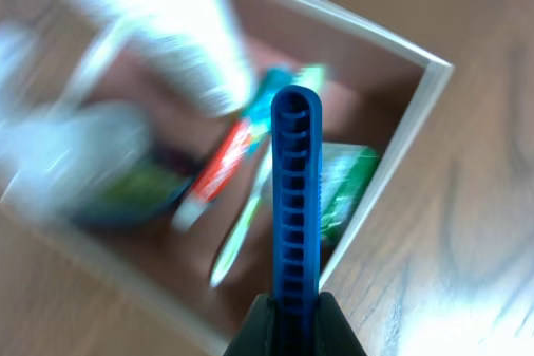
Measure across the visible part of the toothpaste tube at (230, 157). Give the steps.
Actual size ≈ 15.4 cm
Opposite edges: (182, 230), (288, 71)
Size in pixels = √((288 − 182)² + (230 − 71)²) = 191 px
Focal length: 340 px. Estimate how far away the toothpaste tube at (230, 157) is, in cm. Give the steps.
Depth = focal length × actual size / size in pixels = 340 × 15.4 / 191 = 27.4 cm
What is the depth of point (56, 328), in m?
0.289
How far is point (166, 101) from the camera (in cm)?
30.0
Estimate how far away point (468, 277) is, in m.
0.246
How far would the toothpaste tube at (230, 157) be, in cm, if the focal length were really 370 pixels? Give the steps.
Depth = focal length × actual size / size in pixels = 370 × 15.4 / 191 = 29.8 cm
